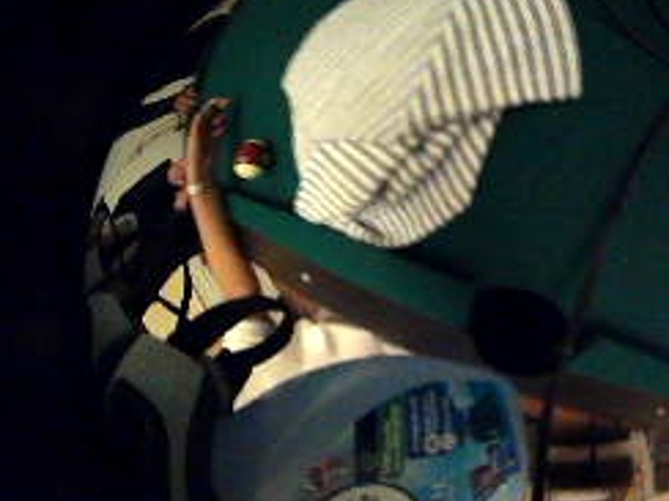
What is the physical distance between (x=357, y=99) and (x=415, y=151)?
0.236 ft

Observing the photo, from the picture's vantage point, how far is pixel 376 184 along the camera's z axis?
0.547 feet

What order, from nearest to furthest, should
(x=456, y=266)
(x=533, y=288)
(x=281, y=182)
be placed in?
(x=533, y=288)
(x=456, y=266)
(x=281, y=182)

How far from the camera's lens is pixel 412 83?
130mm

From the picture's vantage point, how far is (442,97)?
12.0 centimetres

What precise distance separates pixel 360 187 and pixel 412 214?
0.177 feet

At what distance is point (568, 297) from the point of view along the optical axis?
4.62 inches

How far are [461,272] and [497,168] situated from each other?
112 millimetres

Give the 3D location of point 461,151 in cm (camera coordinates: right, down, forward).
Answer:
(8.7, -7.8, 14.0)

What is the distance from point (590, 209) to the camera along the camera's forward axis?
0.271 feet

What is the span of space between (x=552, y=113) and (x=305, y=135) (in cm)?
23.0

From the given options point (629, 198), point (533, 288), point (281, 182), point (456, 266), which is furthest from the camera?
point (281, 182)

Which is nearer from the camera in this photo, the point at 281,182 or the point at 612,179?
the point at 612,179

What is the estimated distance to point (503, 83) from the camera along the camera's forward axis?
91mm

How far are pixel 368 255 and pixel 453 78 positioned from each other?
18.7 cm

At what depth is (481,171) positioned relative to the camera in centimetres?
14.2

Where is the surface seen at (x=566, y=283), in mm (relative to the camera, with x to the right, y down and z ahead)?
(194, 26, 116)

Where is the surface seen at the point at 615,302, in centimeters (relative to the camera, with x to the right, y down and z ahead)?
(23.6, 4.3, 7.7)

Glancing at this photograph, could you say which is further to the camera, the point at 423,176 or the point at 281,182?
the point at 281,182

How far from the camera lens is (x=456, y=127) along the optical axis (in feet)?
0.424

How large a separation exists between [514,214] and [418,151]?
3.65 inches

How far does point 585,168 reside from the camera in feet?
0.254

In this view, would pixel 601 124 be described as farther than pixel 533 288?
No
